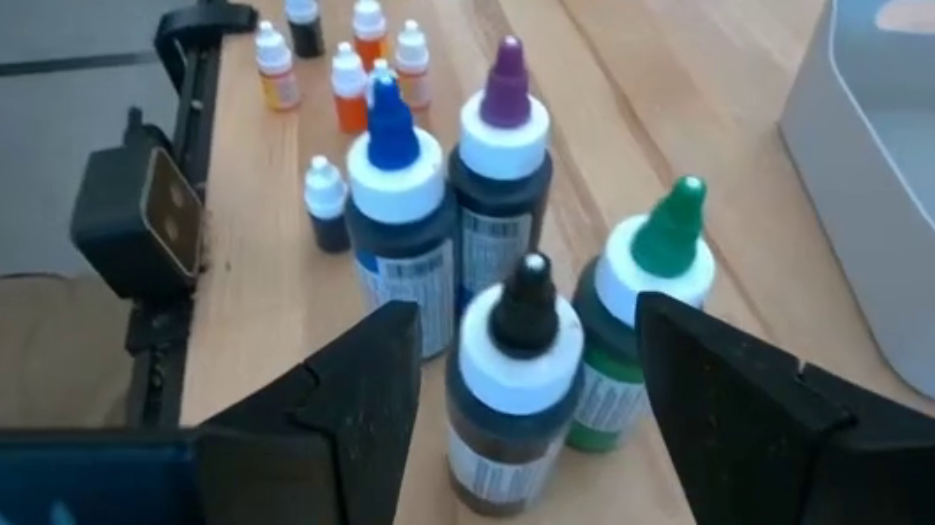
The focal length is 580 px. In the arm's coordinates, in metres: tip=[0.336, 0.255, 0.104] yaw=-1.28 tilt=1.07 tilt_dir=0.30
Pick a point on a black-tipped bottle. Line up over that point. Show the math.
Black-tipped bottle: at (509, 372)
Where the gripper would land: (530, 319)
Gap right in the picture ≈ -0.004 m
Gap up in the picture ≈ -0.003 m
Picture right, in the arm's axes = (cos(yaw), sin(yaw)) = (cos(-1.28), sin(-1.28)) = (0.287, -0.958)
Picture up, in the arm's axes = (-sin(yaw), cos(yaw)) = (0.958, 0.287)
Move = gap right × picture right + gap up × picture up = -0.004 × (0.287, -0.958) + (-0.003) × (0.958, 0.287) = (-0.004, 0.003) m
New position = tip + move = (0.336, 0.255) + (-0.004, 0.003) = (0.332, 0.258) m
Length of the move = √((-0.004)² + 0.003²) = 0.005 m
Lined up before the move (within 0.02 m)? 0.005 < 0.02, so yes
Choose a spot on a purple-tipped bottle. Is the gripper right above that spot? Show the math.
Purple-tipped bottle: at (501, 159)
Where the gripper would land: (530, 319)
Gap right in the picture ≈ -0.004 m
Gap up in the picture ≈ 0.066 m
Picture right, in the arm's axes = (cos(yaw), sin(yaw)) = (cos(-1.28), sin(-1.28)) = (0.287, -0.958)
Picture up, in the arm's axes = (-sin(yaw), cos(yaw)) = (0.958, 0.287)
Move = gap right × picture right + gap up × picture up = -0.004 × (0.287, -0.958) + 0.066 × (0.958, 0.287) = (0.062, 0.023) m
New position = tip + move = (0.336, 0.255) + (0.062, 0.023) = (0.398, 0.278) m
Length of the move = √(0.062² + 0.023²) = 0.066 m
Lined up (within 0.02 m)? 0.066 ≥ 0.02, so no
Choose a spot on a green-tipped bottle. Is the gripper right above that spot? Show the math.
Green-tipped bottle: at (672, 237)
Where the gripper would land: (530, 319)
Gap right in the picture ≈ 0.035 m
Gap up in the picture ≈ 0.025 m
Picture right, in the arm's axes = (cos(yaw), sin(yaw)) = (cos(-1.28), sin(-1.28)) = (0.287, -0.958)
Picture up, in the arm's axes = (-sin(yaw), cos(yaw)) = (0.958, 0.287)
Move = gap right × picture right + gap up × picture up = 0.035 × (0.287, -0.958) + 0.025 × (0.958, 0.287) = (0.034, -0.026) m
New position = tip + move = (0.336, 0.255) + (0.034, -0.026) = (0.370, 0.229) m
Length of the move = √(0.034² + (-0.026)²) = 0.043 m
Lined up (within 0.02 m)? 0.043 ≥ 0.02, so no
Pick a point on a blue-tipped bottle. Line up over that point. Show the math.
Blue-tipped bottle: at (395, 213)
Where the gripper would land: (530, 319)
Gap right in the picture ≈ -0.034 m
Gap up in the picture ≈ 0.049 m
Picture right, in the arm's axes = (cos(yaw), sin(yaw)) = (cos(-1.28), sin(-1.28)) = (0.287, -0.958)
Picture up, in the arm's axes = (-sin(yaw), cos(yaw)) = (0.958, 0.287)
Move = gap right × picture right + gap up × picture up = -0.034 × (0.287, -0.958) + 0.049 × (0.958, 0.287) = (0.037, 0.047) m
New position = tip + move = (0.336, 0.255) + (0.037, 0.047) = (0.373, 0.302) m
Length of the move = √(0.037² + 0.047²) = 0.060 m
Lined up before the move (within 0.02 m)? 0.060 ≥ 0.02, so no
